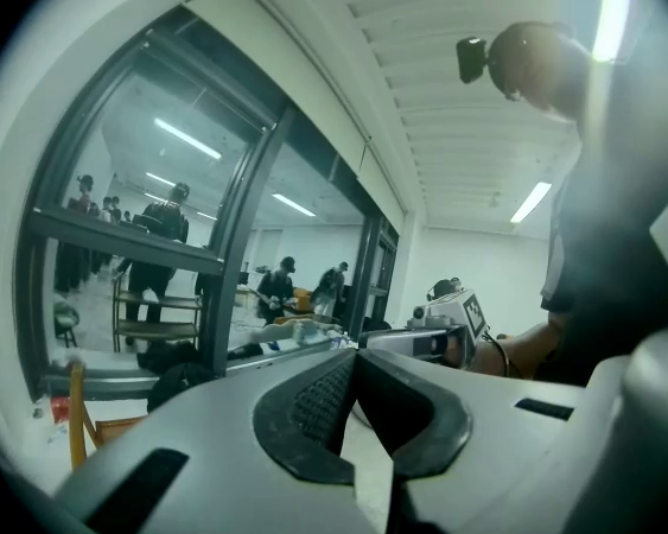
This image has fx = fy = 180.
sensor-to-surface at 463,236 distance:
3.19 metres
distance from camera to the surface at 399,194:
2.52 metres
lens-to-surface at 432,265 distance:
3.39 metres
